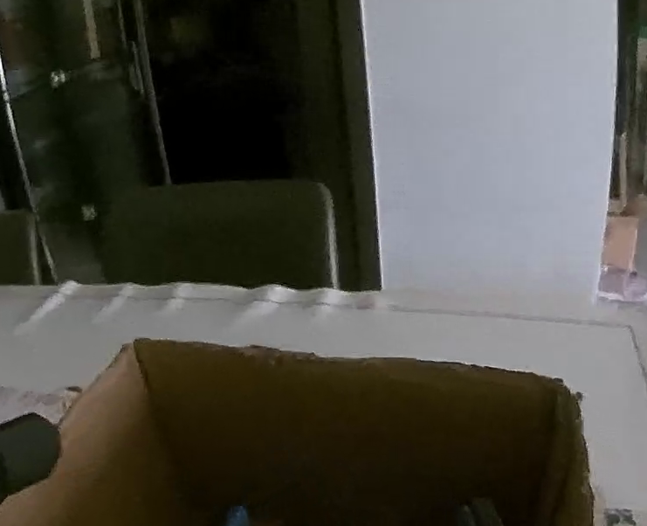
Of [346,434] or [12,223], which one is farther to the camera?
[12,223]

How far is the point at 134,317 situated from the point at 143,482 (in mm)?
386

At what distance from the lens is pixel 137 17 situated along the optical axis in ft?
4.771

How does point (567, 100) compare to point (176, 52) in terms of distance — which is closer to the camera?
point (567, 100)

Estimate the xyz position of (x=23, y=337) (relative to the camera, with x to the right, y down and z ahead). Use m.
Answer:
(-0.407, 0.083, 0.644)

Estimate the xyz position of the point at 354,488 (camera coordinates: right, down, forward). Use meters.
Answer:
(0.017, 0.125, 0.280)

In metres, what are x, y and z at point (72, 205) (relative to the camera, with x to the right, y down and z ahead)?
(-0.917, -0.242, 1.835)

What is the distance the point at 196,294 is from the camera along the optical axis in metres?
0.675

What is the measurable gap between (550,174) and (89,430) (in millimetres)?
1235

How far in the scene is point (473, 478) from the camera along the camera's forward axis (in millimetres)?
251

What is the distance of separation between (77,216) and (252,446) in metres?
1.799

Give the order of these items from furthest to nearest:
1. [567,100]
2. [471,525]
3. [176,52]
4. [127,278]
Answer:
[176,52] → [567,100] → [127,278] → [471,525]

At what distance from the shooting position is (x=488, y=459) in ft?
0.795

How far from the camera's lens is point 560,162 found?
121.4 cm

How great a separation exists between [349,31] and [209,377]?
3.730 ft

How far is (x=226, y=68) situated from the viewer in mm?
1520

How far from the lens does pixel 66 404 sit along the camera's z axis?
498 mm

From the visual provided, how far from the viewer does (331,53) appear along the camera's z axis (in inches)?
53.92

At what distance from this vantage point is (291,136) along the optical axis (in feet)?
5.135

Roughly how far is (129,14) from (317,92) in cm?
64.2

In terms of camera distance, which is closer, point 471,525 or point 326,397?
point 471,525

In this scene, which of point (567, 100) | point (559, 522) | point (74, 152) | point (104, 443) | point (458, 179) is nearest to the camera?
point (559, 522)

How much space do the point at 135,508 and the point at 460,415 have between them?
0.193 m
